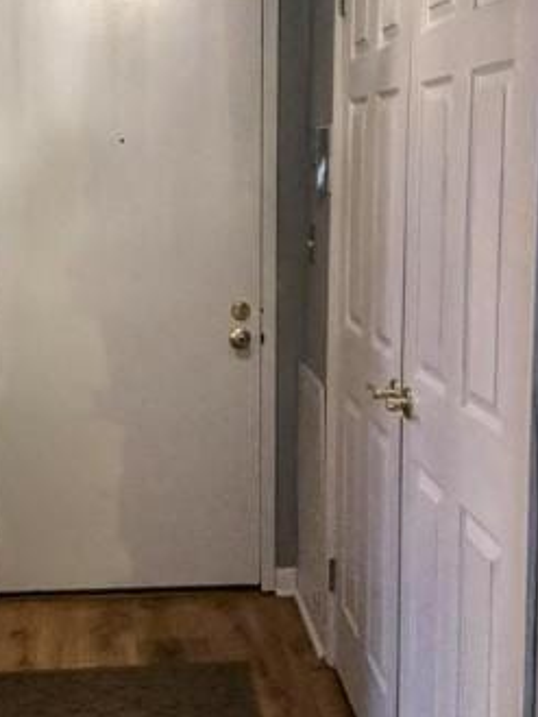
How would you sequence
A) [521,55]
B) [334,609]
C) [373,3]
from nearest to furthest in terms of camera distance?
[521,55], [373,3], [334,609]

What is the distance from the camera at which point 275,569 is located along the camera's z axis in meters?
3.73

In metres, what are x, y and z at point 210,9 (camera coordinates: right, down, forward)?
(-0.19, -1.10, 3.41)

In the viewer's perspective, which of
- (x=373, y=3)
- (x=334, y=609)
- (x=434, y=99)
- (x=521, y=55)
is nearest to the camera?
(x=521, y=55)

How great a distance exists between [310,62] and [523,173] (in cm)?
189

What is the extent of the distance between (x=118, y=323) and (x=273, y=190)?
66 centimetres

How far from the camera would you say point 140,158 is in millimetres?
3461

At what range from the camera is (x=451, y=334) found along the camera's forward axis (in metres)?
2.08

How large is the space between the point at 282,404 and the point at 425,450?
4.72 feet

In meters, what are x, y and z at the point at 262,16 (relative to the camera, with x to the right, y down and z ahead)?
(-0.02, -1.09, 3.44)

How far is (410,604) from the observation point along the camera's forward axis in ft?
7.84

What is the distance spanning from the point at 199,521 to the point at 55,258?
99cm

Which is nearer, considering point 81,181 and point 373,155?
point 373,155

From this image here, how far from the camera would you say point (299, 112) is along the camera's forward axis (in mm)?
3501

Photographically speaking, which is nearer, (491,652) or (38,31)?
(491,652)

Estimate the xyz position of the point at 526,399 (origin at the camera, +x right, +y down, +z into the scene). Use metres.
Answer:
(0.38, 0.06, 1.69)

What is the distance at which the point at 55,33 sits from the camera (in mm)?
3354

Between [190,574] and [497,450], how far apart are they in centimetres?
205

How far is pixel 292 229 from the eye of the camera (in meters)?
3.57

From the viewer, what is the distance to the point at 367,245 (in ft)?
8.88

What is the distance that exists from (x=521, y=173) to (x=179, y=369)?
203cm

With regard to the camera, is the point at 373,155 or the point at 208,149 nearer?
the point at 373,155

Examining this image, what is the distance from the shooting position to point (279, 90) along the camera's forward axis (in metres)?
3.48
